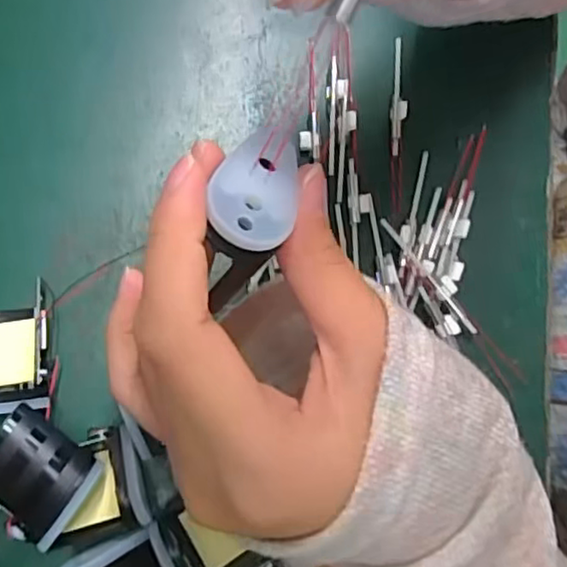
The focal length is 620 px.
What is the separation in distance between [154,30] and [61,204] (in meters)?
0.099

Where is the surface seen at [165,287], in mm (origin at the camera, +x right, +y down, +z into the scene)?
(-25, 0, 131)

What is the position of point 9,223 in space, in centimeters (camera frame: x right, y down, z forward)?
(-12.2, -2.7, 26.3)

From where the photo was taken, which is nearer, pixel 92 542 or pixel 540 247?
pixel 92 542

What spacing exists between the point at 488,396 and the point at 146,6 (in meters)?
0.235

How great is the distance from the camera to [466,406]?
0.544ft

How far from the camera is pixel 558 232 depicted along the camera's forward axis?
1.001 ft

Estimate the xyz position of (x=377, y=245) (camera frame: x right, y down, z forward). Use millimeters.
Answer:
(40, -19, 283)

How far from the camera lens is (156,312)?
0.427 ft

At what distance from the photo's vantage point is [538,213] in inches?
11.76

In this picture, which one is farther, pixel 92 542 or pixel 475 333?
pixel 475 333

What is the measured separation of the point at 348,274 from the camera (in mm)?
159

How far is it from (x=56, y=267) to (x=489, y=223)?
193 mm

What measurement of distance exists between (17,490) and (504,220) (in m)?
0.231

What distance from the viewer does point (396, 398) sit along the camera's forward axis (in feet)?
0.500

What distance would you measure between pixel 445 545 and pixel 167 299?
91 mm

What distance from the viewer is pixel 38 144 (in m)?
0.269

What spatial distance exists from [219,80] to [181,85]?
18 mm

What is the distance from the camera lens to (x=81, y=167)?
0.270 meters

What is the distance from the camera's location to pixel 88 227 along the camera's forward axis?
268mm
